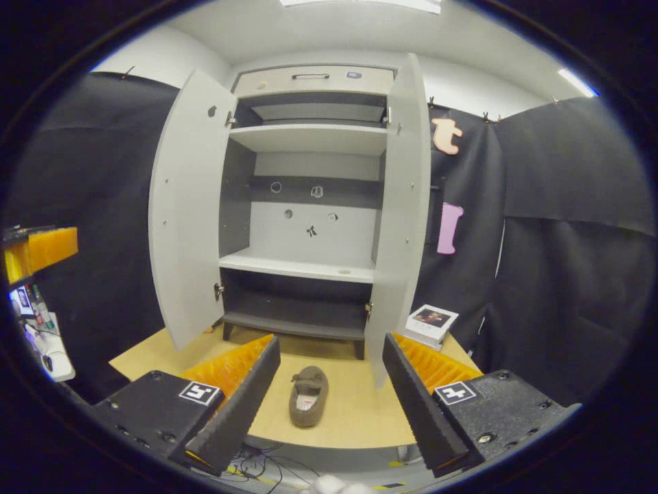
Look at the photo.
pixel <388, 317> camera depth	392 millimetres
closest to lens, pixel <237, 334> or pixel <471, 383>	Pixel <471, 383>
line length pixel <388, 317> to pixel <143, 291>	1445 millimetres
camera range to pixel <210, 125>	443 millimetres
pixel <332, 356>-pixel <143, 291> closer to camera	Pixel <332, 356>
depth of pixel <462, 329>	1077 millimetres
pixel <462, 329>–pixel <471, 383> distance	1367 millimetres
